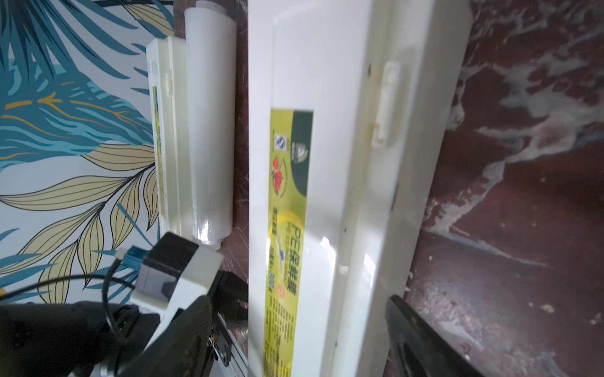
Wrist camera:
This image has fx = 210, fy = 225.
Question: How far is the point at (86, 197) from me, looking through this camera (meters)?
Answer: 0.540 m

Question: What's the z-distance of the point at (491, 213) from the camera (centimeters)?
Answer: 12.8 cm

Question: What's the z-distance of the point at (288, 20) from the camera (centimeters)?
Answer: 10.3 cm

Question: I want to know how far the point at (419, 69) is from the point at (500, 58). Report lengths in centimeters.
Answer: 8.7 cm

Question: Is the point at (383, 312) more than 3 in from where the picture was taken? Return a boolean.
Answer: true

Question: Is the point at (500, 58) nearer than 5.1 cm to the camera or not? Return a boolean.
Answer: false

